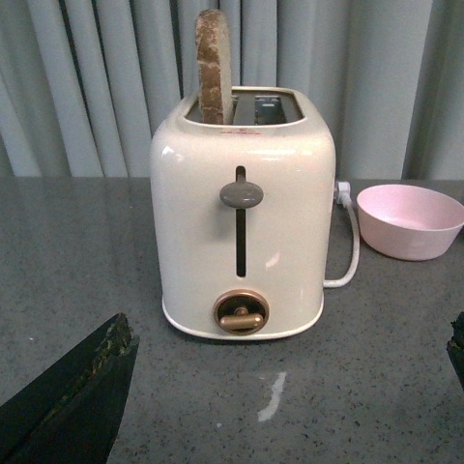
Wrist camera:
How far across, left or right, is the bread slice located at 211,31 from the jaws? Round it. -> Left by 4 centimetres.
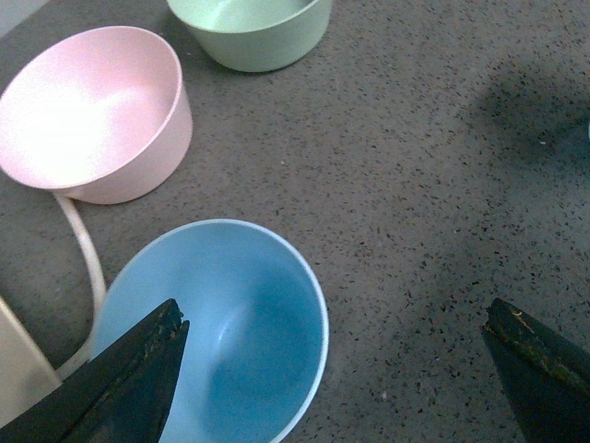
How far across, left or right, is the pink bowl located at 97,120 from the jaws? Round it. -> Left by 16 centimetres.
